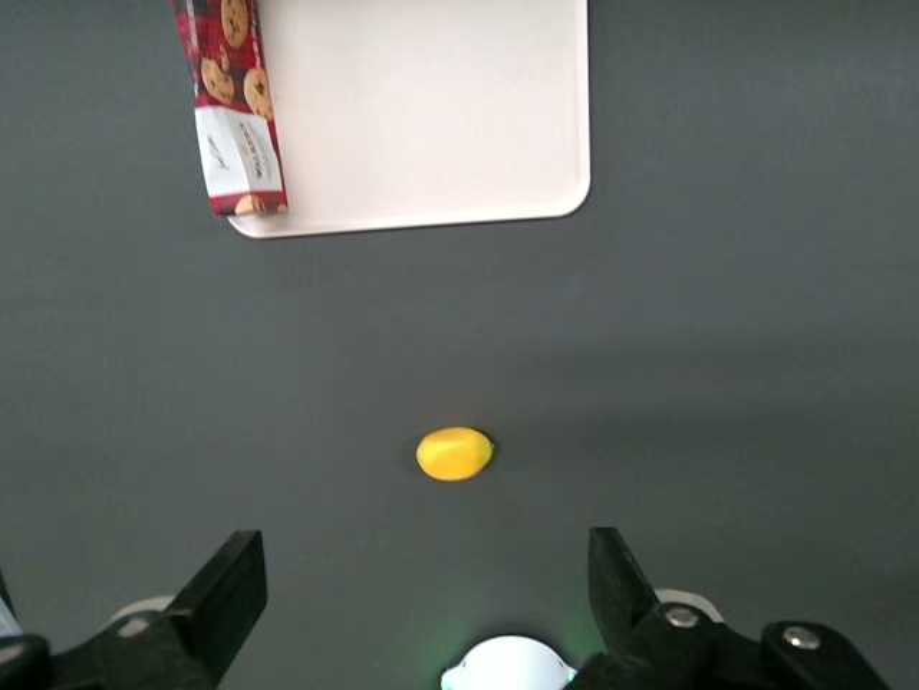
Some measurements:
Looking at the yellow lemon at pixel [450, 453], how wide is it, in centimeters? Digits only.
5.8
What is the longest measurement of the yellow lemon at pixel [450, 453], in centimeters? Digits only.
8.3
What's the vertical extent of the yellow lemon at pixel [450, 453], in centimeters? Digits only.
3.7
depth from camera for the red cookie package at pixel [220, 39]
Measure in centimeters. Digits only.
48.9
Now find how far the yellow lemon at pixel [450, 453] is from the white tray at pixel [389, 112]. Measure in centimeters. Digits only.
36.0
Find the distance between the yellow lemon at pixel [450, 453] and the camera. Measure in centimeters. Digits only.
61.1
